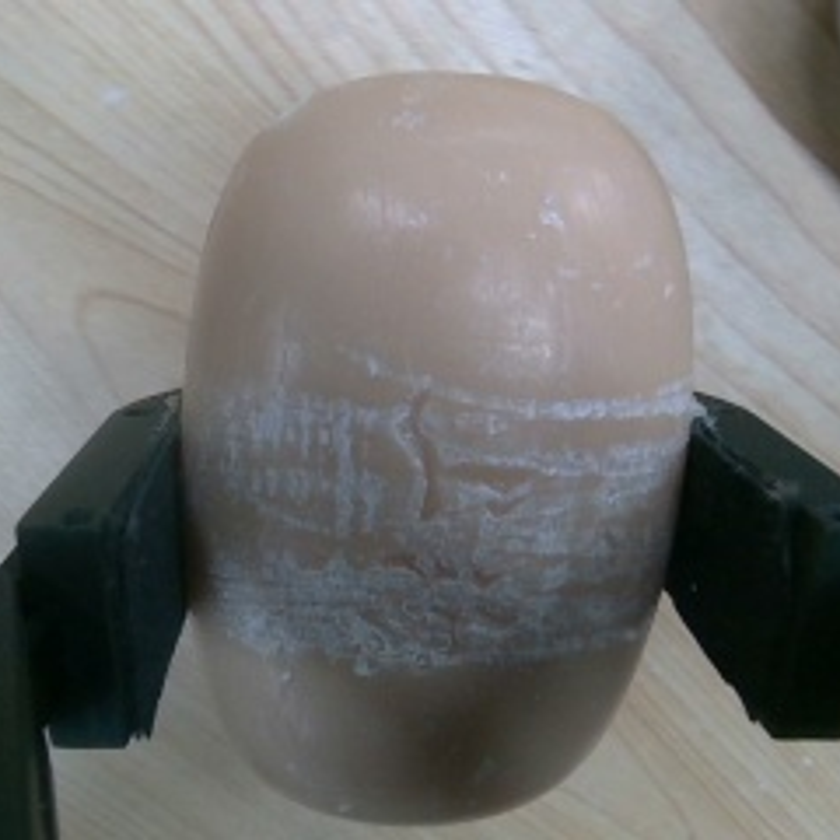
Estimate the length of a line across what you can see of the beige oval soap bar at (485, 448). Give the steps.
True size ≈ 5.3 cm
Opposite edges: (183, 448), (680, 448)
Apparent size = 680 - 183 = 497 px
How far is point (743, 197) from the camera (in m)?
0.13
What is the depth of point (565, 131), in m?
0.07
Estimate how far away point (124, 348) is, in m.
0.13
